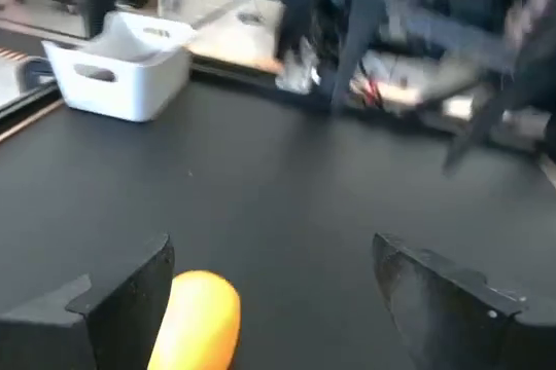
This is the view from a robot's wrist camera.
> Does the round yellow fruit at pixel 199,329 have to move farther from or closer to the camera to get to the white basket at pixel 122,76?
Farther
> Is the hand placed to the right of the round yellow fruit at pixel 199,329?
Yes
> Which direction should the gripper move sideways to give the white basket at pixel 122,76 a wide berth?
Right
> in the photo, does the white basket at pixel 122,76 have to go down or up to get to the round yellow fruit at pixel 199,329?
Down
